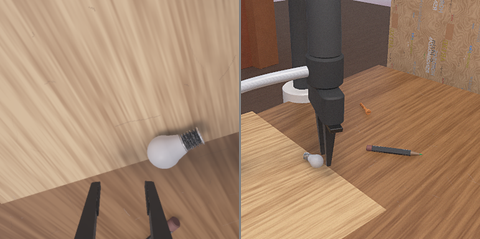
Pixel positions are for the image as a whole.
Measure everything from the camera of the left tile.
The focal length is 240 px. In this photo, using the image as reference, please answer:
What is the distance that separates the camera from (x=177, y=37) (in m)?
0.123

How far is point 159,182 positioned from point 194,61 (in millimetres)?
101

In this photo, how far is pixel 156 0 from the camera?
112mm

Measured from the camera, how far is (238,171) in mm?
186

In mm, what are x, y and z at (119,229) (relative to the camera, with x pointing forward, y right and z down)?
(229, 0, 104)

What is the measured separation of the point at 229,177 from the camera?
18.9cm

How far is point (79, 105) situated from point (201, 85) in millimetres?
73

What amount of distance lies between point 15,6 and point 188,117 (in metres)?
0.112

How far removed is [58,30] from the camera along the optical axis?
0.120 meters

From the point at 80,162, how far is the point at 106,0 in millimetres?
108

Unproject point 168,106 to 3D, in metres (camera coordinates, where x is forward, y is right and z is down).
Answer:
(0.148, 0.030, -0.008)

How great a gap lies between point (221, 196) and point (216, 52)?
0.131 m

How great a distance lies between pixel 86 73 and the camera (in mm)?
133

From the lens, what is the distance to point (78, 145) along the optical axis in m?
0.165

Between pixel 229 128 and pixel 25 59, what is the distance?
0.131 metres

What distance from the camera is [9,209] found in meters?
0.206

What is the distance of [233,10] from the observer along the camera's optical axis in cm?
11.5

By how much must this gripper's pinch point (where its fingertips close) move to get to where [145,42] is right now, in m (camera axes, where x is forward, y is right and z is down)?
(-0.020, 0.012, -0.078)

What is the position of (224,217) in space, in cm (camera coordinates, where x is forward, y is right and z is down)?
(22.3, 9.7, 9.1)
